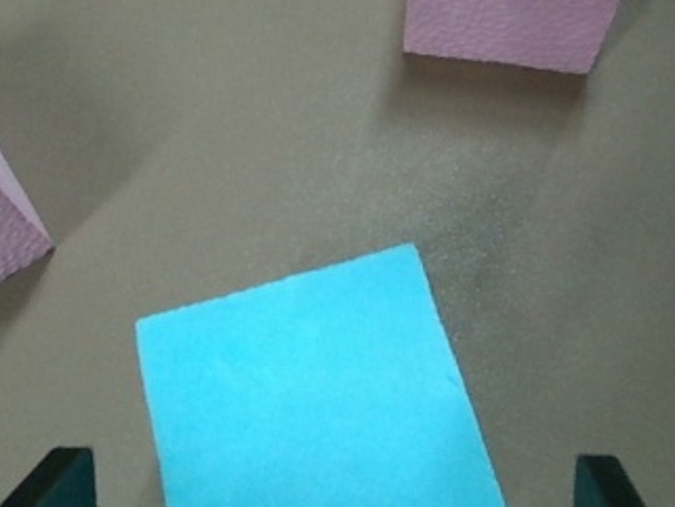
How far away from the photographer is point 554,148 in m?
0.240

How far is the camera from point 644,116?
0.796 feet

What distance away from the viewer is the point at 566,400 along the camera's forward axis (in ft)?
0.700

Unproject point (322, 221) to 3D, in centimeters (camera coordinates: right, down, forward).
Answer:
(-0.4, -0.9, 23.4)

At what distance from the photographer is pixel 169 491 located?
151 mm

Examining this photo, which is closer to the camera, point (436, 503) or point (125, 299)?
point (436, 503)

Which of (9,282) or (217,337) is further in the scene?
(9,282)

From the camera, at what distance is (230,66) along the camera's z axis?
253 mm

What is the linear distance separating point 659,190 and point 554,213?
33mm

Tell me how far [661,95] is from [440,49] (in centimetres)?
7.0

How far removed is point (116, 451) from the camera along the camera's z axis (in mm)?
213

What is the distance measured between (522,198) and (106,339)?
0.122 metres

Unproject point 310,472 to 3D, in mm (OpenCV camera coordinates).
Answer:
(-5, 39, 151)

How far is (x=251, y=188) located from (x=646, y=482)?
0.434 feet

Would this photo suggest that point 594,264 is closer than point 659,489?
No

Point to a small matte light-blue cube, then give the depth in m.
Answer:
(322,444), 0.152 m

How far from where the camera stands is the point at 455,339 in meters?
0.220

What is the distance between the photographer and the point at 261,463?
0.151m
